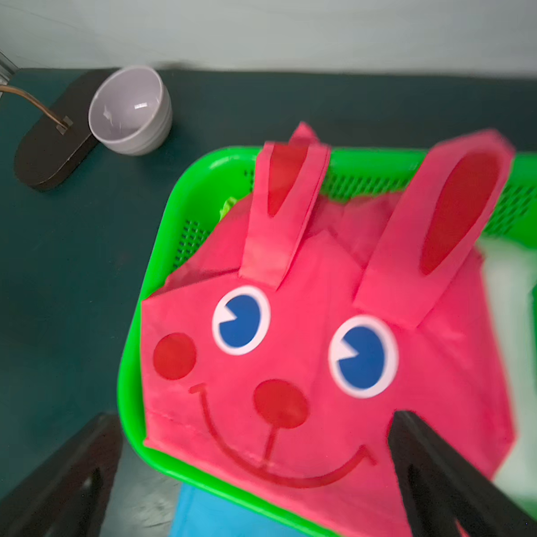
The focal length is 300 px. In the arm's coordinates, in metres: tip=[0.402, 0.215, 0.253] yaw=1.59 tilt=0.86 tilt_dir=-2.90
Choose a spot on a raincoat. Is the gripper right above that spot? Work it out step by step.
Raincoat: pixel (319, 347)
Going straight down, the gripper lands at: (300, 410)
Gap right in the image ≈ 0.019 m
Gap up in the image ≈ 0.045 m
Image right, in the arm's axes = (cos(yaw), sin(yaw)) = (cos(1.59), sin(1.59)) = (-0.019, 1.000)
Image up, in the arm's axes = (-sin(yaw), cos(yaw)) = (-1.000, -0.019)
Move = gap right × image right + gap up × image up = 0.019 × (-0.019, 1.000) + 0.045 × (-1.000, -0.019) = (-0.045, 0.018) m
Goal = tip + move = (0.402, 0.215) + (-0.045, 0.018) = (0.357, 0.233) m
Distance to move = √((-0.045)² + 0.018²) = 0.048 m
Lined up (within 0.02 m)? 0.048 ≥ 0.02, so no
